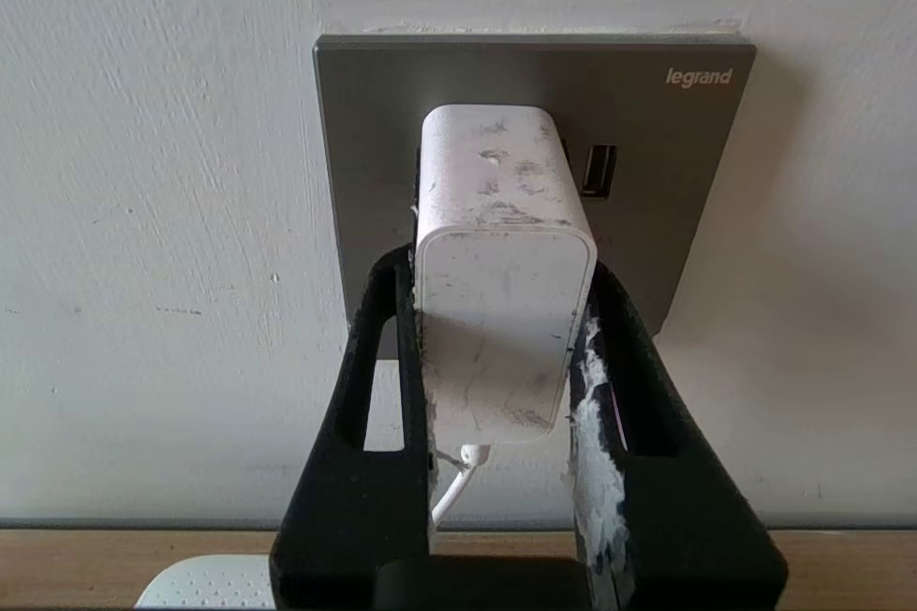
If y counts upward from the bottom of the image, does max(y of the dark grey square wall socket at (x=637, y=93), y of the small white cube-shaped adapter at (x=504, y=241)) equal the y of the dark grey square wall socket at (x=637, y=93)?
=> yes
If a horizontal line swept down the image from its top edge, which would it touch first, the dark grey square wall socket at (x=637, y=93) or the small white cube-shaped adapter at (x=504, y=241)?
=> the dark grey square wall socket
